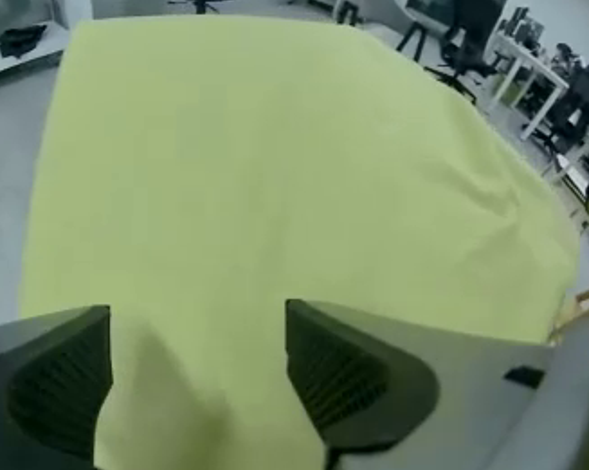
the surface at column 287, row 99 depth estimate ... 277 mm
the surface at column 20, row 141 depth ... 746 mm
the surface at column 144, row 98 depth ... 205 mm
depth gap the surface at column 380, row 35 vs the surface at column 27, row 31 ... 2571 mm
the surface at column 314, row 76 camera range ... 332 mm
distance from camera to the surface at column 42, row 215 ... 120 mm
